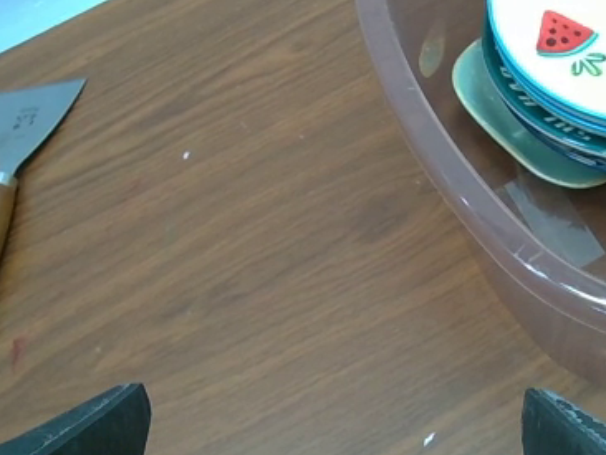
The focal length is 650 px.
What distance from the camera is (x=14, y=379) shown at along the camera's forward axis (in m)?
0.435

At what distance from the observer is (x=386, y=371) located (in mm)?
365

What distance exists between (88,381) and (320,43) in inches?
11.65

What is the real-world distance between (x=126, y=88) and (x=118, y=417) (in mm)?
452

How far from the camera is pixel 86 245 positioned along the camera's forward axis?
18.69 inches

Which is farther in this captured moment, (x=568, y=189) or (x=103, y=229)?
(x=103, y=229)

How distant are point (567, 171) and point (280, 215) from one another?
0.185 meters

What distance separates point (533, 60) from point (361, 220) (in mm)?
141

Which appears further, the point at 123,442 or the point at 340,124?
the point at 340,124

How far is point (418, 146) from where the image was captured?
248mm

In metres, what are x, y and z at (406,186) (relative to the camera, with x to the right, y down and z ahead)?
(0.068, -0.027, 0.424)

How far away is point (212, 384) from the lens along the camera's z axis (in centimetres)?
39.2

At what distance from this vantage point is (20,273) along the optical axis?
47.9 centimetres

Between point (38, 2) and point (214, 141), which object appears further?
point (38, 2)

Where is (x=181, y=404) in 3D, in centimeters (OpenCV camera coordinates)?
(-7.4, 10.8, 39.2)

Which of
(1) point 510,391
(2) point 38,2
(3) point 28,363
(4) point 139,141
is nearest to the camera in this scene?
(1) point 510,391

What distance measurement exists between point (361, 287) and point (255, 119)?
0.163 metres

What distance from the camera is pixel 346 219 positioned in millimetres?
424

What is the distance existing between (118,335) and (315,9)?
0.294 metres

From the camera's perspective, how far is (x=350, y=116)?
1.531 feet

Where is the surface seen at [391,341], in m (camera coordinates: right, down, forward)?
(0.052, 0.067, 0.373)

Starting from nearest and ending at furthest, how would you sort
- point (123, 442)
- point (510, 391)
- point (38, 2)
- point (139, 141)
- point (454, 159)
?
point (123, 442), point (454, 159), point (510, 391), point (139, 141), point (38, 2)

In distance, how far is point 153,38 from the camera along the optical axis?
0.565 m
